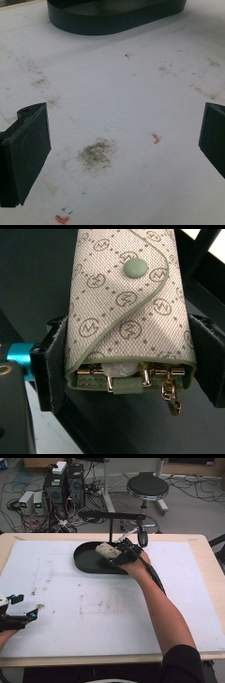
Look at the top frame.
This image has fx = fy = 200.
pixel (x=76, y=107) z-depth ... 0.203 m
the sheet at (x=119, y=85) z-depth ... 0.232 m
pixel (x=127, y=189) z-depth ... 0.148 m
